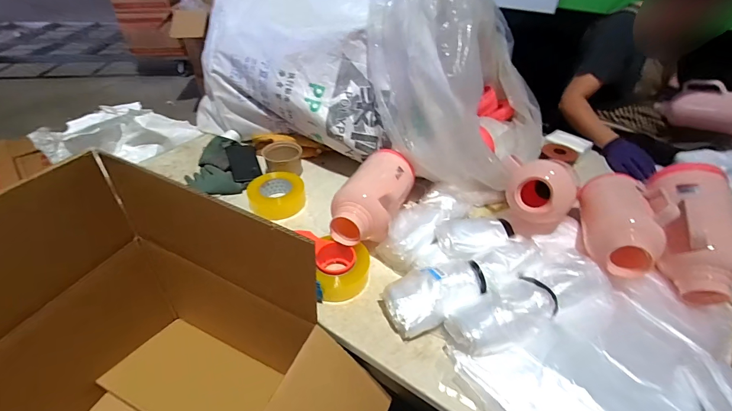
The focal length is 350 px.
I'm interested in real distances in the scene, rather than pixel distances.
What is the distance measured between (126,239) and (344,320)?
440 mm

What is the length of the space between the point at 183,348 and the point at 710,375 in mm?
1007

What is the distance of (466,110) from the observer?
757 mm

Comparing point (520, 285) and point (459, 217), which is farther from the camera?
point (459, 217)

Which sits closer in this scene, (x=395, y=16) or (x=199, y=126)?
(x=395, y=16)

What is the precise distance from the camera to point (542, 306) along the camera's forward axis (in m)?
0.589

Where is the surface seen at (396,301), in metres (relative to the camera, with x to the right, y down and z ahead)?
(0.054, 0.167, 0.612)

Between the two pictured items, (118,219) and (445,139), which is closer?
(118,219)

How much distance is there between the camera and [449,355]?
0.590 m

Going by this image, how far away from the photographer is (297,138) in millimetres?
1013

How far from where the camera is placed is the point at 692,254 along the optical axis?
0.665 metres

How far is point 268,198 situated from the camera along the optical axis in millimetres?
865

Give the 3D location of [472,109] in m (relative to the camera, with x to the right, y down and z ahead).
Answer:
(0.232, -0.209, 0.754)

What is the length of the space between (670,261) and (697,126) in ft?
5.262

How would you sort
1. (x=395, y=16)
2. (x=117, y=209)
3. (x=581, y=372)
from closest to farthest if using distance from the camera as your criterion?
(x=581, y=372), (x=117, y=209), (x=395, y=16)

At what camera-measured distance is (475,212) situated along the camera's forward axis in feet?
2.800

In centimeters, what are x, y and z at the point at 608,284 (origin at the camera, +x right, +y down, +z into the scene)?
(45.6, 14.7, 65.4)

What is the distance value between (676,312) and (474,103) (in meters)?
0.564

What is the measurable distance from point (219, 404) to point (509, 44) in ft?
4.705

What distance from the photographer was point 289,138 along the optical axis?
1002mm

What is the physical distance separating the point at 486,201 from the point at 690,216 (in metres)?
0.381

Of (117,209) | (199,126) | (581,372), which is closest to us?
(581,372)

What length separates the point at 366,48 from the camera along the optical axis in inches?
33.87
